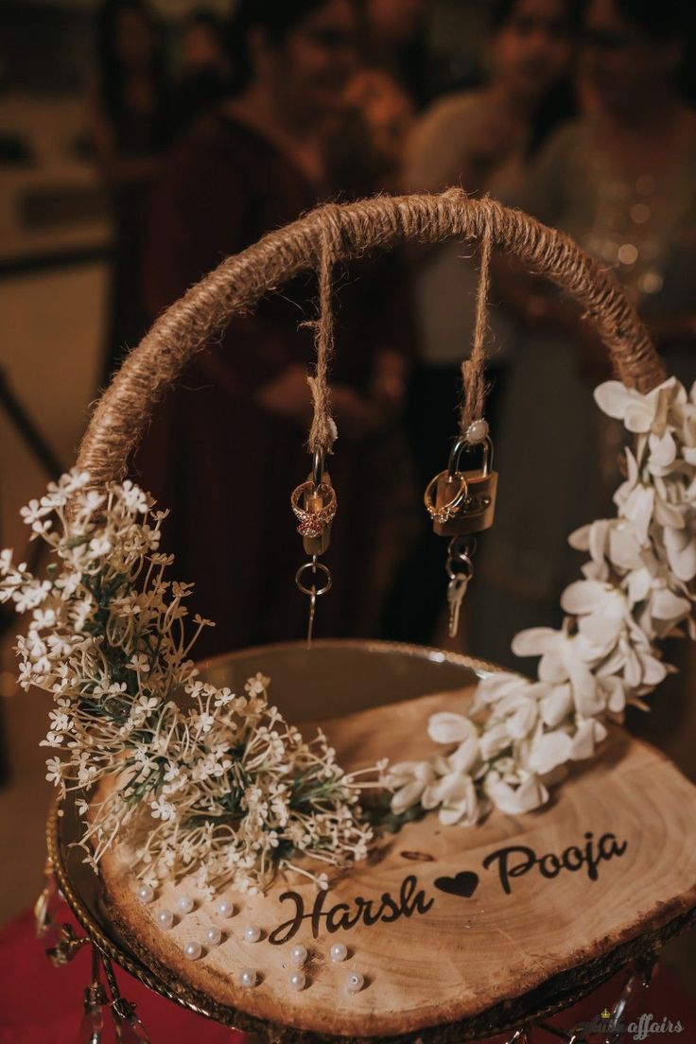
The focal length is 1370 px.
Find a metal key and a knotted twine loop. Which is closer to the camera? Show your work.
Metal key: pixel (458, 576), depth ≈ 52.9 cm
Knotted twine loop: pixel (323, 347), depth ≈ 47.0 cm
Comparison: 47.0 < 52.9
Closer to the camera: knotted twine loop
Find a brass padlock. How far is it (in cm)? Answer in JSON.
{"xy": [463, 493], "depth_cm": 50.5}
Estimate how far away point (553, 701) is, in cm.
55.7
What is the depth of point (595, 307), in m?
0.520
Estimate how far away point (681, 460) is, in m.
0.527
